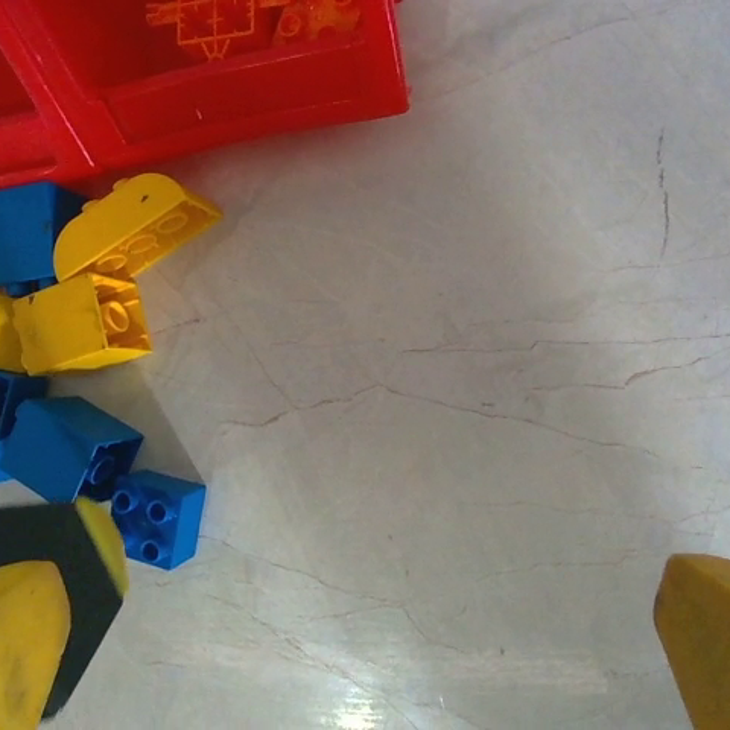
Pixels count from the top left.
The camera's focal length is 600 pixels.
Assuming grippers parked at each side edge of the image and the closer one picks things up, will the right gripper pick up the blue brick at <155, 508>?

No

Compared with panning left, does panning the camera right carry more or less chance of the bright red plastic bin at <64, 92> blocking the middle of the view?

Less

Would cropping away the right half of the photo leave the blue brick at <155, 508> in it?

Yes

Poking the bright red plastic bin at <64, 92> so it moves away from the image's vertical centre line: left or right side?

Right

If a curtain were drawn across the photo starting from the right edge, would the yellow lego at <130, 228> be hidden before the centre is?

No

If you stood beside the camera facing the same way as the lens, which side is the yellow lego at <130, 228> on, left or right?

Left

